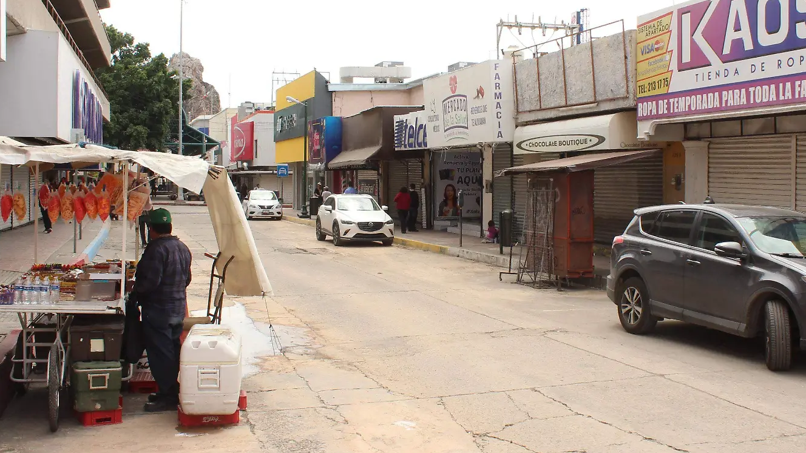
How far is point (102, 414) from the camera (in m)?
6.859
